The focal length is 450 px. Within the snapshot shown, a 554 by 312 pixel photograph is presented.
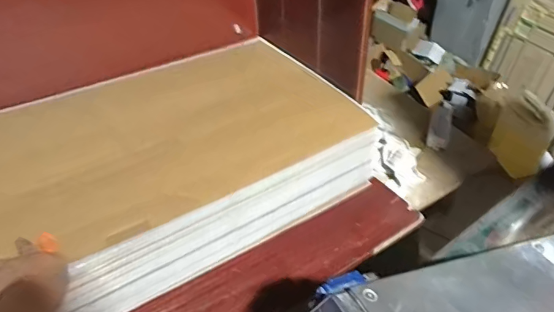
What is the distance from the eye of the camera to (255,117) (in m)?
0.94

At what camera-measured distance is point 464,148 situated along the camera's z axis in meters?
1.09

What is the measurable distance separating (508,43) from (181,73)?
2125 millimetres

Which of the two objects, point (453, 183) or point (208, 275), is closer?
point (208, 275)

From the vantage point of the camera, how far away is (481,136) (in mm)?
2295

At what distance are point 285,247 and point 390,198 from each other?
262mm

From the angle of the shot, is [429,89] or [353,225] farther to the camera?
[429,89]

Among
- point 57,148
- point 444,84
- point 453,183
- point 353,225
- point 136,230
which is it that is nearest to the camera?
point 136,230

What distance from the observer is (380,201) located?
3.147 feet

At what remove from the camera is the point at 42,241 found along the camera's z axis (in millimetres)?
700

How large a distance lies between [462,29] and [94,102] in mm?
2327

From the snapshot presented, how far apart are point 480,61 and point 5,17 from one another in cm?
233.3

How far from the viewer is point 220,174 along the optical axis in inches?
33.26

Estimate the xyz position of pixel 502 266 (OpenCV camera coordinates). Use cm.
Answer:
(37.7, 18.3, 69.1)

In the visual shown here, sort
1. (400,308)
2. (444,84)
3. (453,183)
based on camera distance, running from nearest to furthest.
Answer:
(400,308) < (453,183) < (444,84)

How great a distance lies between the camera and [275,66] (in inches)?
40.18

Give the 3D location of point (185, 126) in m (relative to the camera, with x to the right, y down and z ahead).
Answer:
(-0.165, -0.053, 0.884)

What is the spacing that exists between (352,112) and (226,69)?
278 mm

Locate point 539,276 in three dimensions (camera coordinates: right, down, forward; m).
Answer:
(0.454, 0.206, 0.704)

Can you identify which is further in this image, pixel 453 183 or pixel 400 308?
pixel 453 183

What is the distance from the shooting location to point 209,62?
0.99 m

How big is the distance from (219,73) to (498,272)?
0.67m

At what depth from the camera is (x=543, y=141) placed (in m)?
1.93
